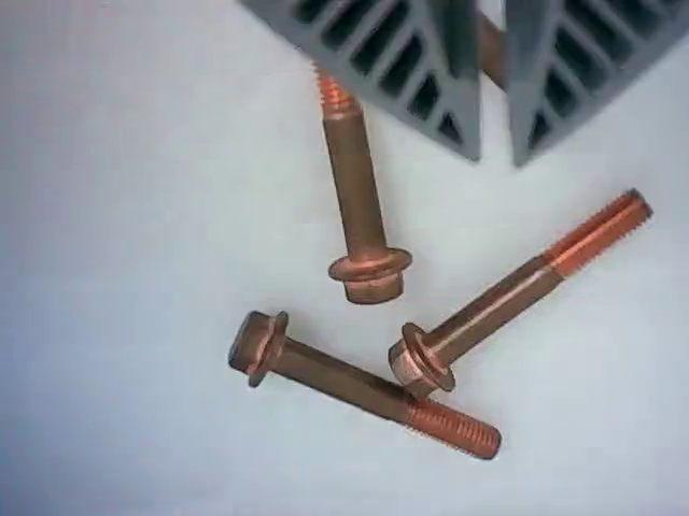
<question>What's the depth of pixel 219,381 in this frame in centimeters? Number only.</question>
<answer>15.6</answer>
<question>camera to pixel 100,33 distance pls
[centimeters] Number only.</question>
<answer>12.8</answer>
<question>Could you estimate how far pixel 126,305 is from the camera in centimeters? Number only.</question>
<answer>15.0</answer>
<question>How far off is pixel 482,361 from pixel 100,33 in centimeters? Number only.</question>
<answer>14.0</answer>
<question>What is the distance between the camera and pixel 124,305 in centimeters? Number only.</question>
<answer>15.0</answer>
